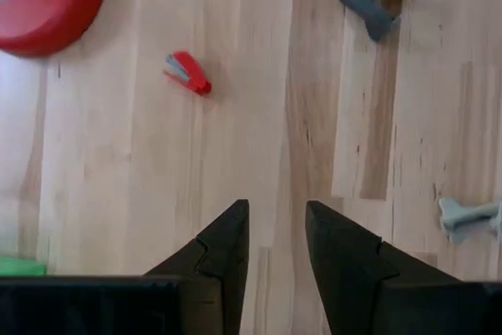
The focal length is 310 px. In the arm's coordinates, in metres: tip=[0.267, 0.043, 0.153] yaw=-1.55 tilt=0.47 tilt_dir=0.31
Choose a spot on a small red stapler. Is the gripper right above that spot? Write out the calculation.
Small red stapler: at (188, 74)
Going straight down, the gripper lands at: (288, 207)
Gap right in the image ≈ -0.079 m
Gap up in the image ≈ 0.110 m
Image right, in the arm's axes = (cos(yaw), sin(yaw)) = (cos(-1.55), sin(-1.55)) = (0.021, -1.000)
Image up, in the arm's axes = (-sin(yaw), cos(yaw)) = (1.000, 0.021)
Move = gap right × image right + gap up × image up = -0.079 × (0.021, -1.000) + 0.110 × (1.000, 0.021) = (0.108, 0.081) m
Goal = tip + move = (0.267, 0.043) + (0.108, 0.081) = (0.375, 0.124) m
Distance to move = √(0.108² + 0.081²) = 0.135 m
Lined up (within 0.02 m)? 0.135 ≥ 0.02, so no
